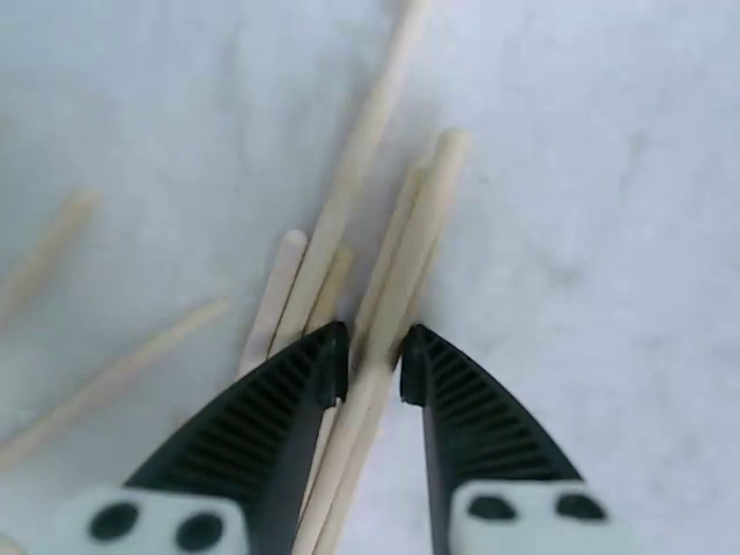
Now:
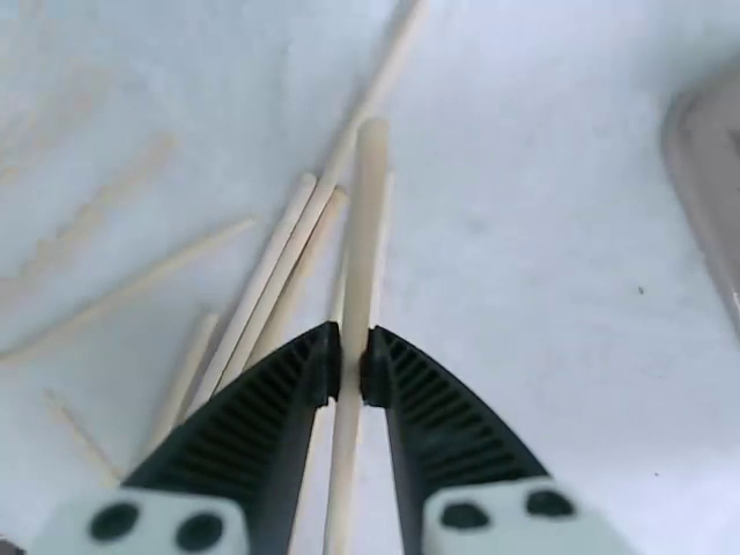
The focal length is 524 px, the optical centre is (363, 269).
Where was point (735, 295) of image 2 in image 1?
out of view
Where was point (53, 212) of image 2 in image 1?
out of view
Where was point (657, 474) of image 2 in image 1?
out of view
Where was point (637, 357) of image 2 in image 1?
out of view
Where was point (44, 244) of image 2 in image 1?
out of view
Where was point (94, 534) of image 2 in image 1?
on the gripper
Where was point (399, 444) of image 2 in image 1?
on the gripper
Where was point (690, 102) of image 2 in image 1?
out of view
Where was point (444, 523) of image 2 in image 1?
on the gripper
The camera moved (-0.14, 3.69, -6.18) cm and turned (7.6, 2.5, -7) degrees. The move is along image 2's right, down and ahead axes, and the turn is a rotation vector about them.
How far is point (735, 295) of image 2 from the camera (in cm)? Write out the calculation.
Same point in image 1: out of view, so can't triangulate
Estimated depth ~ 17.7 cm
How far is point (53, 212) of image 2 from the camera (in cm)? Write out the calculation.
Same point in image 1: out of view, so can't triangulate
Estimated depth ~ 18.8 cm
